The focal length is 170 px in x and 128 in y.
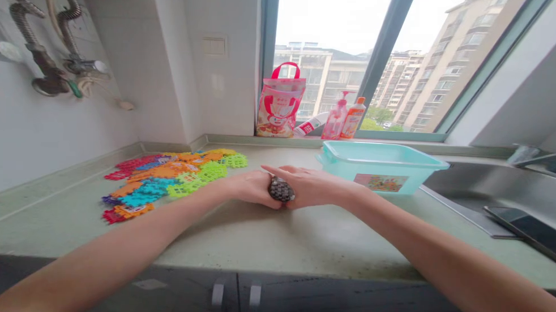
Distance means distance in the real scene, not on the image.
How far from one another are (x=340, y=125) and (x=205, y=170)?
59.6cm

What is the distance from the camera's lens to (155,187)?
0.363 m

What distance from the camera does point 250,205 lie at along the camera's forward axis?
34.3 cm

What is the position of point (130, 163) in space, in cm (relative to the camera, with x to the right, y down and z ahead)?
(-44.1, 3.0, 48.4)

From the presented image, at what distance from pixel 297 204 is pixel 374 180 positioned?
8.85 inches

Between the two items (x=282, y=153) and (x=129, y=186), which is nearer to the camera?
(x=129, y=186)

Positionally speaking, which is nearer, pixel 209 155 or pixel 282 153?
pixel 209 155

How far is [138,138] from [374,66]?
0.946 meters

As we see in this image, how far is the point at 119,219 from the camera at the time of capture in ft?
0.932

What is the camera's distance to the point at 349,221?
0.341 meters

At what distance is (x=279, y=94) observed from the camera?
62.5 cm

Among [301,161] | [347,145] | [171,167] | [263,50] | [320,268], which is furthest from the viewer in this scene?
[301,161]

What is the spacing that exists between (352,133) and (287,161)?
332mm

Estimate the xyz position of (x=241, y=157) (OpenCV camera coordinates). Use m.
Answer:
(-0.124, 0.009, 0.577)

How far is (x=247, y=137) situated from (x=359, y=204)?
23.85 inches

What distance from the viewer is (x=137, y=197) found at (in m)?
0.330

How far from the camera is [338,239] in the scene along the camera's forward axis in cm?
29.2

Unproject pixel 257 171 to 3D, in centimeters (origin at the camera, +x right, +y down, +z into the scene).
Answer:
(-4.5, 4.5, 37.8)

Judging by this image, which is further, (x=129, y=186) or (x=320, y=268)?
(x=129, y=186)

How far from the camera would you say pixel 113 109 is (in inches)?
18.65

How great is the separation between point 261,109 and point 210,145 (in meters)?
0.300

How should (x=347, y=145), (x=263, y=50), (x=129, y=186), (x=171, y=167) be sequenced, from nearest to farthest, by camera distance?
(x=129, y=186) < (x=171, y=167) < (x=347, y=145) < (x=263, y=50)

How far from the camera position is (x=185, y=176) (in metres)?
0.424
